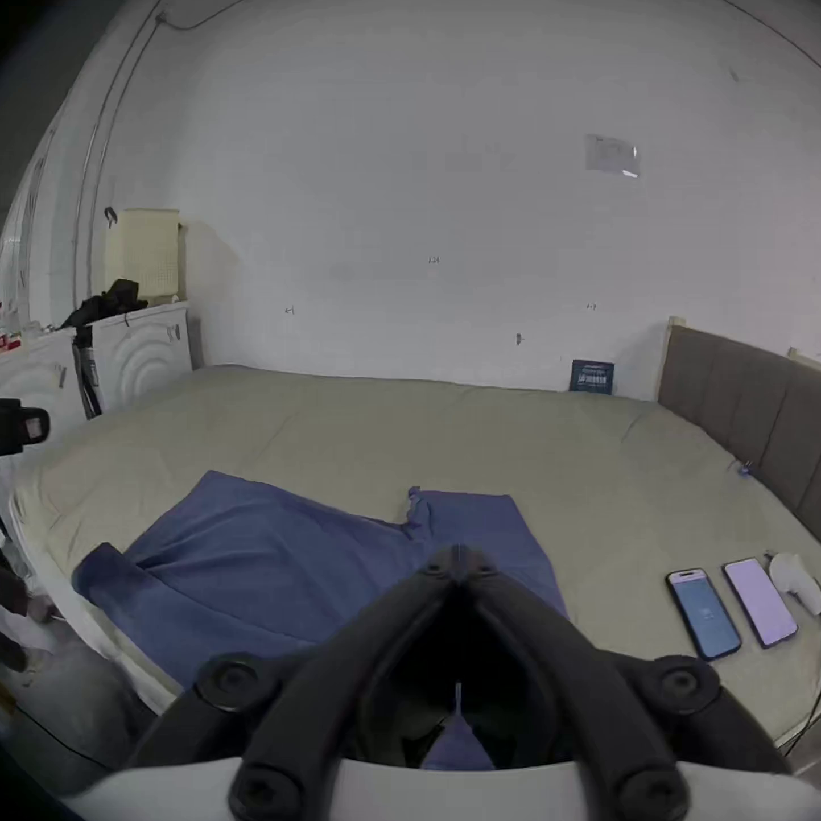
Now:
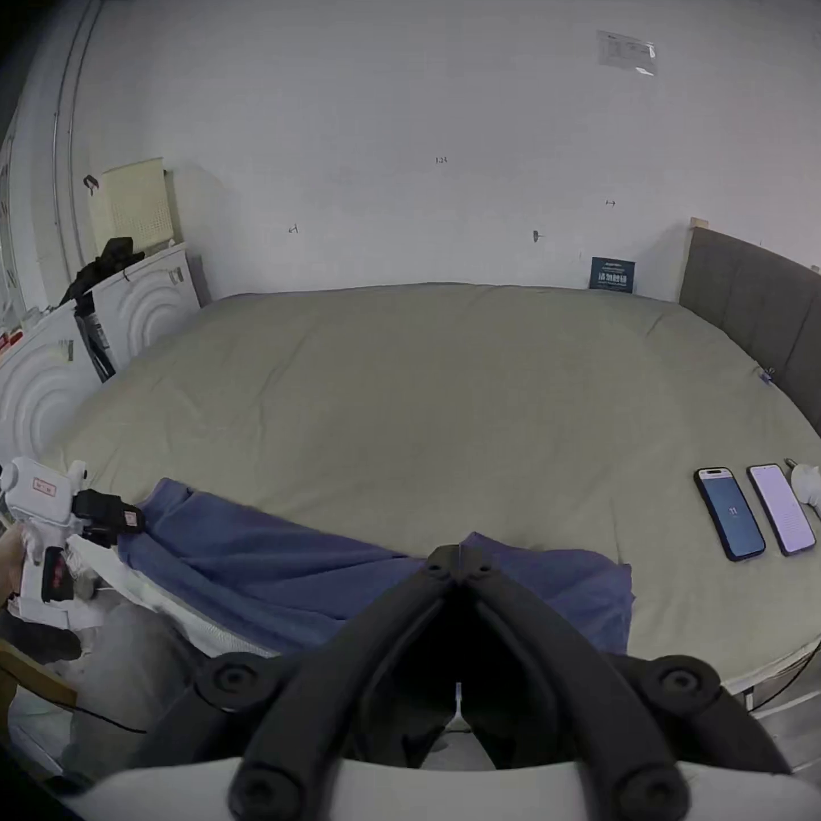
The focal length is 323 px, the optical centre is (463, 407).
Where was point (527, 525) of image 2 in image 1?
hidden
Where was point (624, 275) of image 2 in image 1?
[604, 376]
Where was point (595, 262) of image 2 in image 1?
[576, 364]
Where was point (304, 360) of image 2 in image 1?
[282, 444]
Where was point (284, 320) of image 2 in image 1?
[269, 399]
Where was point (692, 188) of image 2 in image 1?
[670, 287]
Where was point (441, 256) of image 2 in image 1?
[427, 354]
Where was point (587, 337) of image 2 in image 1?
[562, 441]
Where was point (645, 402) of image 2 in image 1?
[617, 507]
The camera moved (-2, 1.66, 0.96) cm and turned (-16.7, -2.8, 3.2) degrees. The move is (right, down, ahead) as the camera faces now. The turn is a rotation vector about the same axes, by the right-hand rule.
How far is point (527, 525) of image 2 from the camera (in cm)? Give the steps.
Match in image 1: hidden, so can't triangulate
Estimated depth ≈ 34.9 cm
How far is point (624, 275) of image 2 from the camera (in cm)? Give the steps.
Match in image 1: (604, 376)
Lens distortion: too large to triangulate
Estimated depth ≈ 108.7 cm
